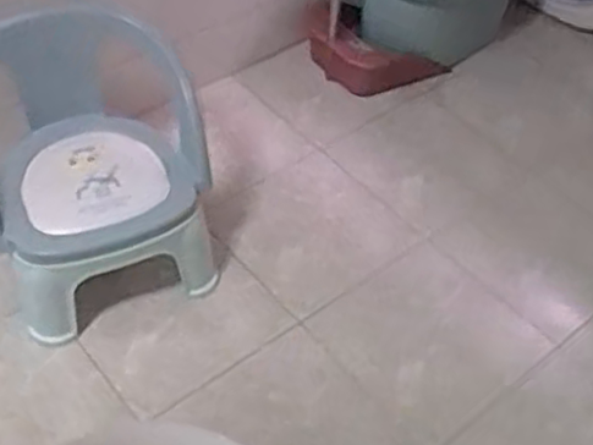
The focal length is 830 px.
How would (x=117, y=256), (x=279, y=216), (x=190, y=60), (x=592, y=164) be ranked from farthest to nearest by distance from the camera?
(x=190, y=60) > (x=592, y=164) > (x=279, y=216) > (x=117, y=256)

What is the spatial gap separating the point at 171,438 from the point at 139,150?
651 millimetres

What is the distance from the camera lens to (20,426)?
4.032 feet

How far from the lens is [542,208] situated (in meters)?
1.606

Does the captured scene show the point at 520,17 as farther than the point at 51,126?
Yes

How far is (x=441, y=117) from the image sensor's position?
5.731ft

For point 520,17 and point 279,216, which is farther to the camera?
point 520,17

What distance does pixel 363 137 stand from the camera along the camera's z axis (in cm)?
168.8

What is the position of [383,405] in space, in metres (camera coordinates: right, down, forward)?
(0.134, 0.281, 1.292)

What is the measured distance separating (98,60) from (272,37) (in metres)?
0.564

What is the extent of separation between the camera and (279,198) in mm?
1564

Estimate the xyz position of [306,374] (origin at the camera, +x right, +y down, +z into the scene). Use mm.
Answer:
(16, 238, 1317)

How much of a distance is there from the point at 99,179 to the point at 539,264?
0.788 meters

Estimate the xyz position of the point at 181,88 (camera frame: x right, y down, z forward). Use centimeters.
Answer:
(-18.7, -22.0, 136.2)

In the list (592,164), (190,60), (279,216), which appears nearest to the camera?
(279,216)

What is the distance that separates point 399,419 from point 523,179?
0.606 m

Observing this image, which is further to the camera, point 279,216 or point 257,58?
point 257,58

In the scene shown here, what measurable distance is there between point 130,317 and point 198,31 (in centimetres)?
76.4

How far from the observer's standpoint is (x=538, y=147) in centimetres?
169.1

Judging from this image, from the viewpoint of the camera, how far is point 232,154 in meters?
1.623

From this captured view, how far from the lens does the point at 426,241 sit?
4.970 ft

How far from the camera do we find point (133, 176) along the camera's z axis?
4.331ft

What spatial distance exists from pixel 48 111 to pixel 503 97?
0.930m
